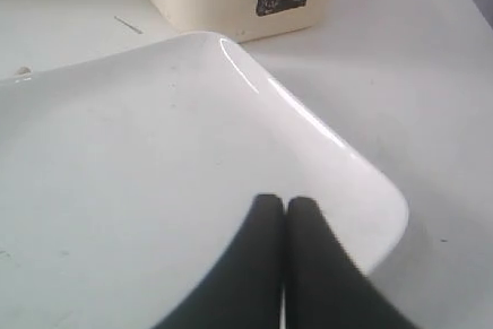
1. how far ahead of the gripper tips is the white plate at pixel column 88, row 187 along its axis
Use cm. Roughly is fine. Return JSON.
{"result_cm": 19}
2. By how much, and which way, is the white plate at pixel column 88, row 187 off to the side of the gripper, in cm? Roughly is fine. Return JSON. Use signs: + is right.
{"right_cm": -12}
